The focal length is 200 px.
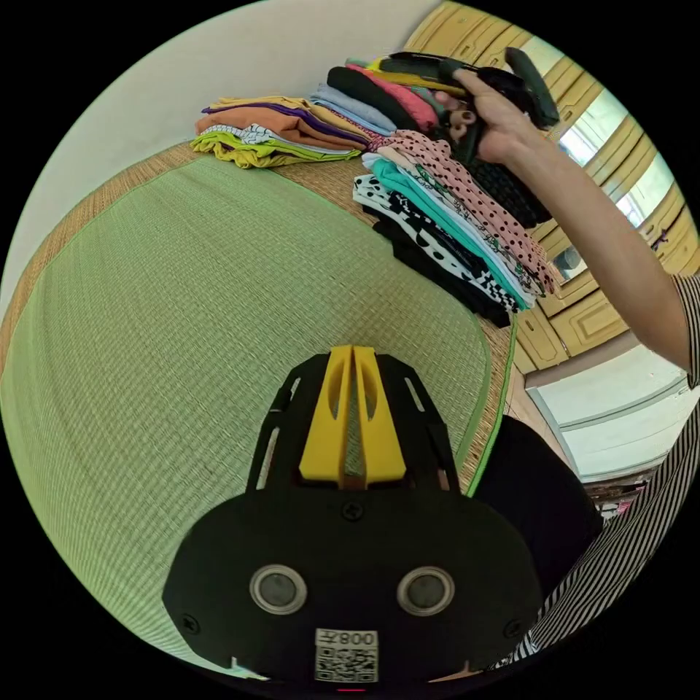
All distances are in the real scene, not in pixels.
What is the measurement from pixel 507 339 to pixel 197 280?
411mm

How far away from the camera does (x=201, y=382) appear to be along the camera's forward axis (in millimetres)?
130

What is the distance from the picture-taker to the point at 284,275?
0.191 m

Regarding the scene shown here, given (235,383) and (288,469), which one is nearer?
(288,469)

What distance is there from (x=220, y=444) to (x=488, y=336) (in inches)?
12.99

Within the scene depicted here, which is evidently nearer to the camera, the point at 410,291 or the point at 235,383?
the point at 235,383

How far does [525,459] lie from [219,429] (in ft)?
1.083

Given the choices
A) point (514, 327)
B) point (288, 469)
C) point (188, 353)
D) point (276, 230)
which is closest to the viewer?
point (288, 469)

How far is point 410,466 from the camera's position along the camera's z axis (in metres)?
0.063

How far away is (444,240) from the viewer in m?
0.252

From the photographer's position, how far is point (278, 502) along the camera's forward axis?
0.048 meters

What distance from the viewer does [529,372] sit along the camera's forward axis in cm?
123.4

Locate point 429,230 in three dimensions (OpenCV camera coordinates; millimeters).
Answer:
(109, -184, 254)

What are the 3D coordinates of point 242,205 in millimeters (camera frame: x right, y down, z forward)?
(-152, -203, 208)

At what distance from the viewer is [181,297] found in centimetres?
14.6

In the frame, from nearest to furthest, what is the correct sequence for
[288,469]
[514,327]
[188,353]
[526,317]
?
[288,469]
[188,353]
[514,327]
[526,317]

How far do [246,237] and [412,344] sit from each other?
22.3 centimetres

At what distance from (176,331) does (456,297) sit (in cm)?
32.7

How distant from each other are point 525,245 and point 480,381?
7.98 inches

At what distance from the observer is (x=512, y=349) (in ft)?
0.868

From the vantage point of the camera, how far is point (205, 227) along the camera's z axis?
0.179m

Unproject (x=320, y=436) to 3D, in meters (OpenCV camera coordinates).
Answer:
(-0.013, 0.030, 0.073)

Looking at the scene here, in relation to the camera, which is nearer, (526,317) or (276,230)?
(276,230)
